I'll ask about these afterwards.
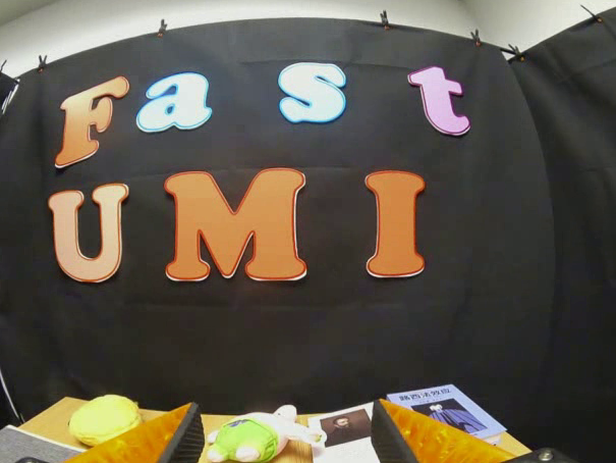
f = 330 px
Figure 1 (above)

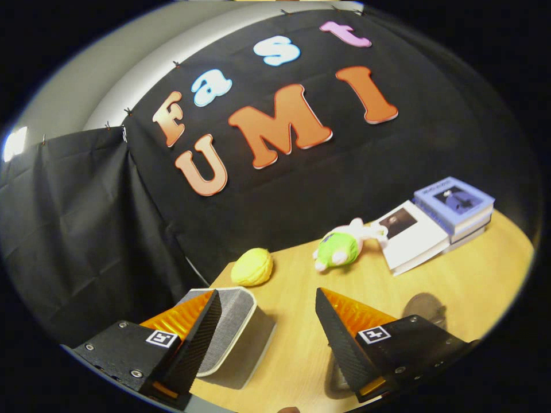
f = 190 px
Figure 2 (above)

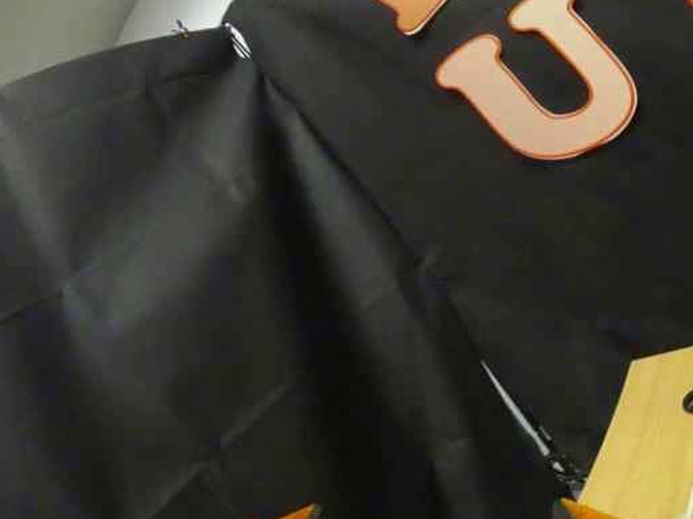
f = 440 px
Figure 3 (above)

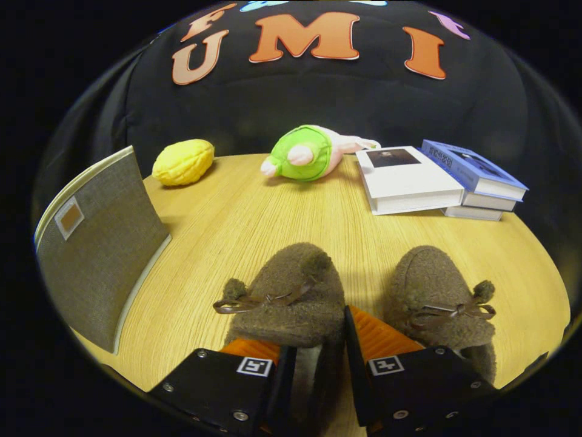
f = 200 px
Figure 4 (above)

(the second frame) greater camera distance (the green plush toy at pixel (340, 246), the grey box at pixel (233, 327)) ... the green plush toy
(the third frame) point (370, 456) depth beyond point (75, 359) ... 15.1 cm
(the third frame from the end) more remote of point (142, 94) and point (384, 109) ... point (142, 94)
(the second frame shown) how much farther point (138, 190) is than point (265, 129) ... 23.7 cm
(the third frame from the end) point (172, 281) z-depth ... 95.3 cm
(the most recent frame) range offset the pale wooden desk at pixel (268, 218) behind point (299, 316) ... 21.4 cm
